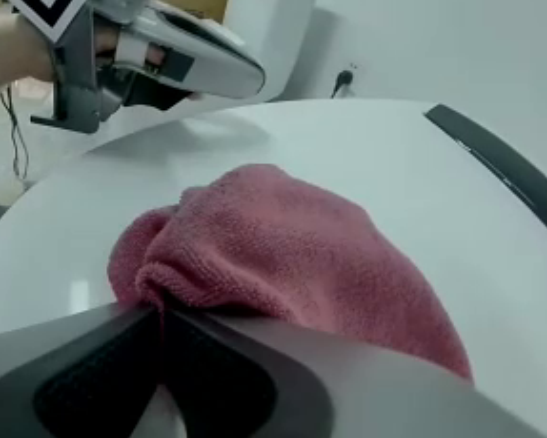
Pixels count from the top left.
The nearer to the camera, of the spot at pixel (x=121, y=101) and the cloth near (x=288, y=254), is the cloth near (x=288, y=254).
The range offset of the spot at pixel (x=326, y=73) beyond the spot at pixel (x=397, y=117) is 47 cm.
The camera is separated from the spot at pixel (x=284, y=141) by 25 cm.
The spot at pixel (x=315, y=244) has a depth from the camera of 12 cm.
In this photo, of the spot at pixel (x=235, y=14) and the spot at pixel (x=16, y=0), the more distant one is the spot at pixel (x=235, y=14).
The distance separating the spot at pixel (x=326, y=73) and the spot at pixel (x=284, y=141) is roughly 69 cm.
As the crow flies, the cloth near (x=288, y=254) to the spot at pixel (x=235, y=14) is 98 cm.
